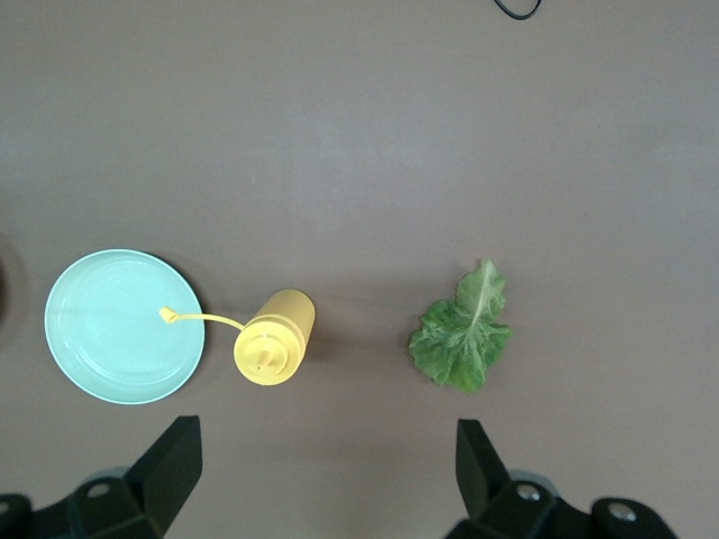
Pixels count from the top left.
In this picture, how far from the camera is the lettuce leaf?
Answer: 0.543 m.
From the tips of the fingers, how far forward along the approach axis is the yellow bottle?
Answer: 0.226 m.
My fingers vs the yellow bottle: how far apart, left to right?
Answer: 0.069 m to the left.
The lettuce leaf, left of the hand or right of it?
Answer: Right.
